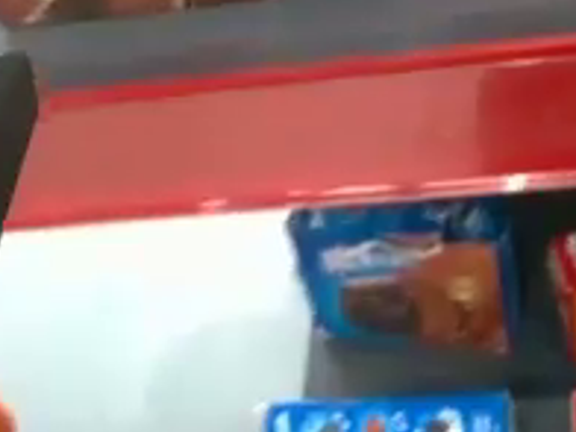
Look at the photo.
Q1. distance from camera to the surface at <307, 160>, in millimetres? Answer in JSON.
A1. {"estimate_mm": 233}

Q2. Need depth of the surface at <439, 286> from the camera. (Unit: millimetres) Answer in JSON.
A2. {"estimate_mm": 517}

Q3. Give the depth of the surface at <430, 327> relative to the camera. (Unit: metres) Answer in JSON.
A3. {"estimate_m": 0.539}

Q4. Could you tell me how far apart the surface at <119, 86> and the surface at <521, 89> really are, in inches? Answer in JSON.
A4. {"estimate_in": 3.9}

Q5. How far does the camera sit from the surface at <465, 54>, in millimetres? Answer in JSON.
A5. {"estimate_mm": 211}

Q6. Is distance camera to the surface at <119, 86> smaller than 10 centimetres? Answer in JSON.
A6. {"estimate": false}

